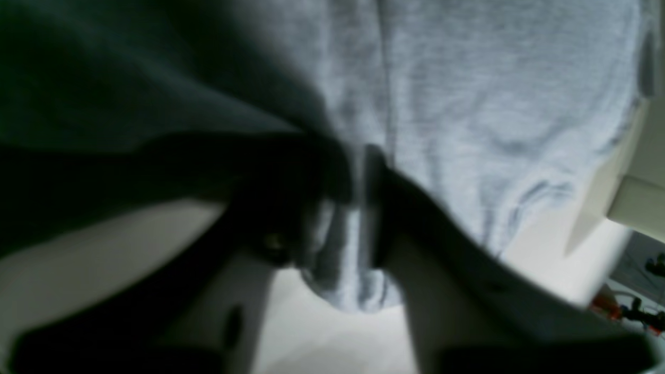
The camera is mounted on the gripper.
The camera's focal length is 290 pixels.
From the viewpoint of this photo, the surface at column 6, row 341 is 8.0 cm away.
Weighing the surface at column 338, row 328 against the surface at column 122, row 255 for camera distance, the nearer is the surface at column 122, row 255.
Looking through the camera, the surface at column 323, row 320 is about 14.8 cm away.
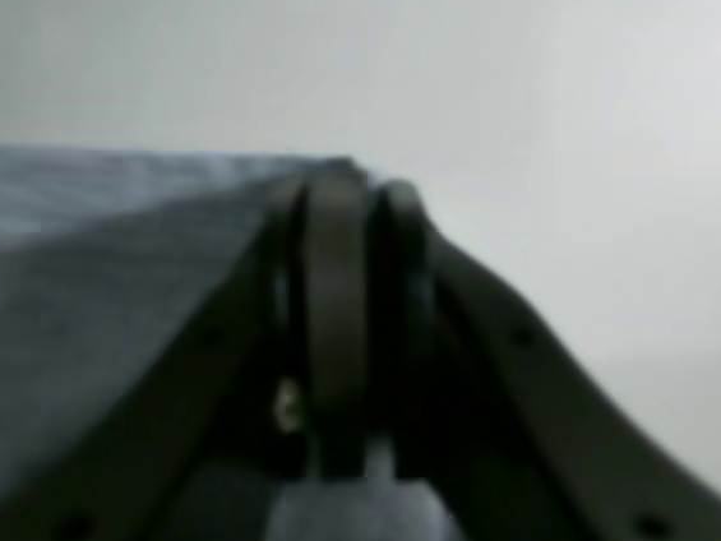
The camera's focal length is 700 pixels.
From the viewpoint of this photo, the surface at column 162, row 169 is 13.8 cm away.
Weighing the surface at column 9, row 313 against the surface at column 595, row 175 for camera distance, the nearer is the surface at column 9, row 313.
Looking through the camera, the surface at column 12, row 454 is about 13.1 cm away.
